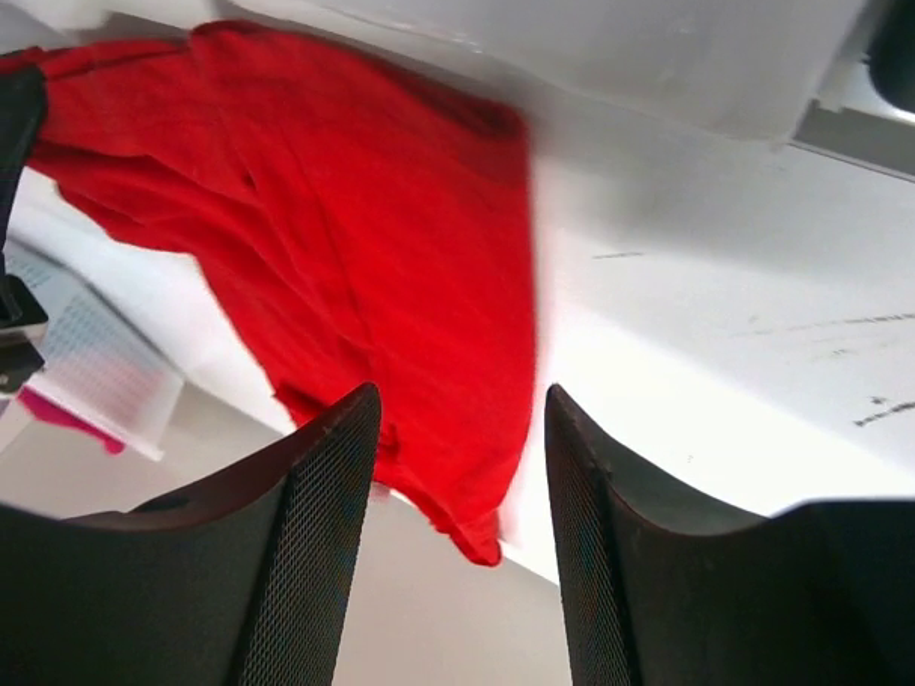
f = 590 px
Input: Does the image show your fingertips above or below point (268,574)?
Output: above
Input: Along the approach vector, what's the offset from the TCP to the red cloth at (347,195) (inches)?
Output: roughly 2.9 inches
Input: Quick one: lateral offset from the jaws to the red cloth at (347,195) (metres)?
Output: 0.039 metres to the left
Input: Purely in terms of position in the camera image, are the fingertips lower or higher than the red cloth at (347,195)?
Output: lower
